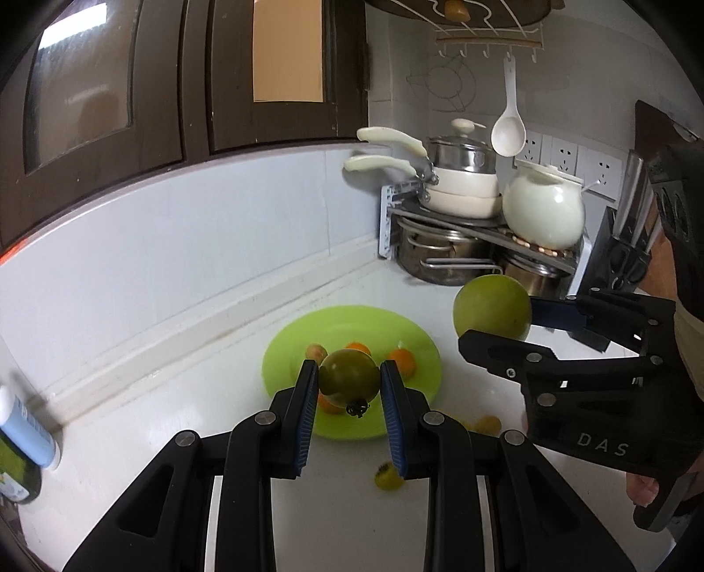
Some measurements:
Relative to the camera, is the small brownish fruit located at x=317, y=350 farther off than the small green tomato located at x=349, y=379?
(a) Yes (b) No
(a)
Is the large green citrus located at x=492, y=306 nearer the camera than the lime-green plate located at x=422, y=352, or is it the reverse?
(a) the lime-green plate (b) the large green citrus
(b)
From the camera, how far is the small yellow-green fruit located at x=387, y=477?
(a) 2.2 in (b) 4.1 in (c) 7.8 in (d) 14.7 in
(c)
